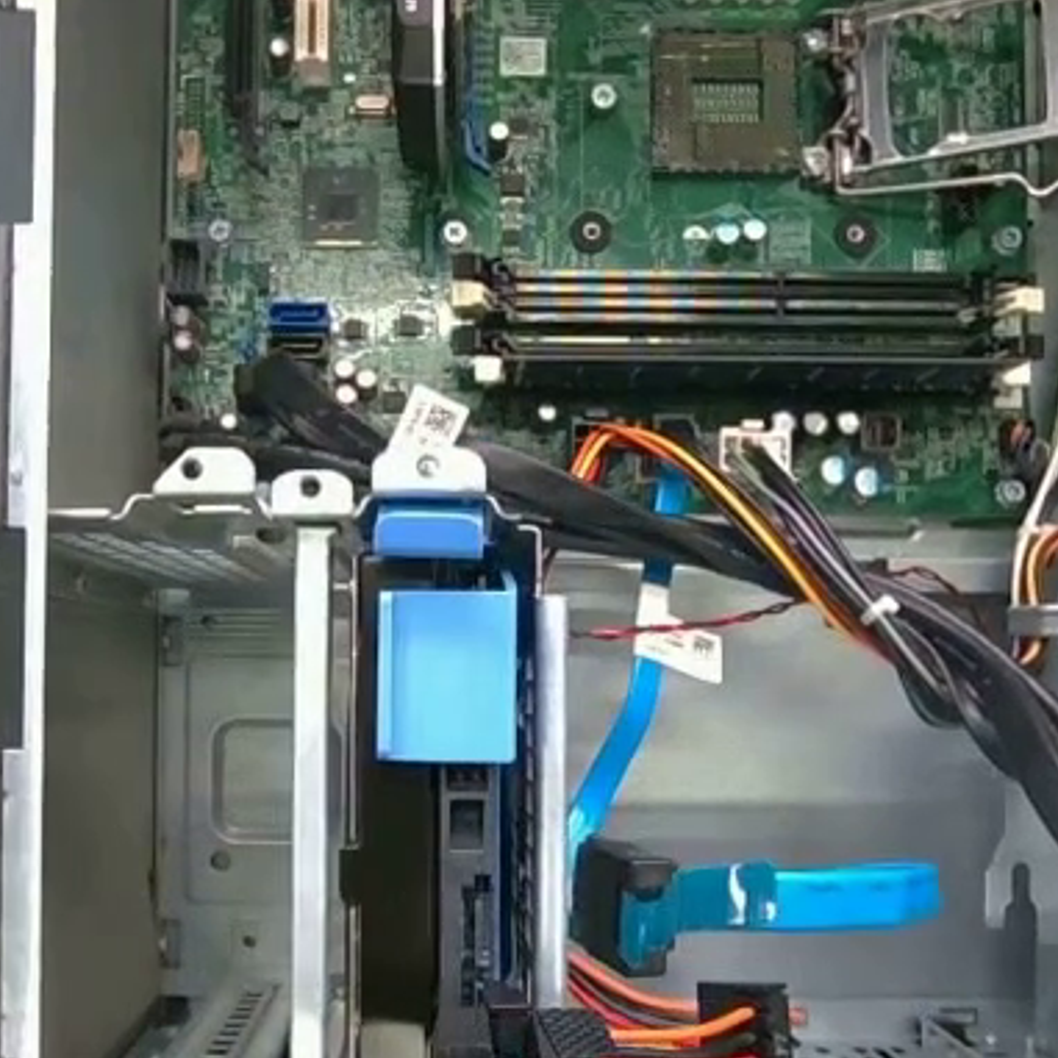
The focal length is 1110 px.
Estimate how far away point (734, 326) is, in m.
0.301
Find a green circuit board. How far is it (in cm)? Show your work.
Location: (304, 206)
Edges: (192, 240), (1026, 240)
Span in pixels = 1026 - 192 = 834 px
Physical span ≈ 23.8 cm
Depth = focal length × physical span / span in pixels = 1110 × 23.8 / 834 = 31.7 cm
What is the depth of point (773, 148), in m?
0.313
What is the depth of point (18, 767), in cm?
16.0
